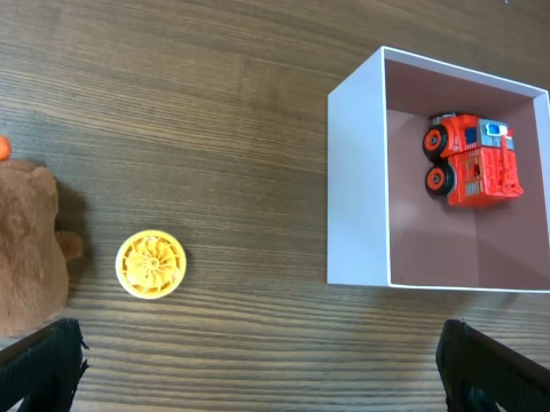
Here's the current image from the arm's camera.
Query: If I tell someone standing where the camera is to look right of the red toy to find the yellow disc, is that correct advice? Format: JSON
Result: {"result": "no"}
Query: Which is horizontally closer to the right edge of the image, the yellow disc or the red toy? Format: JSON
Result: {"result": "the red toy"}
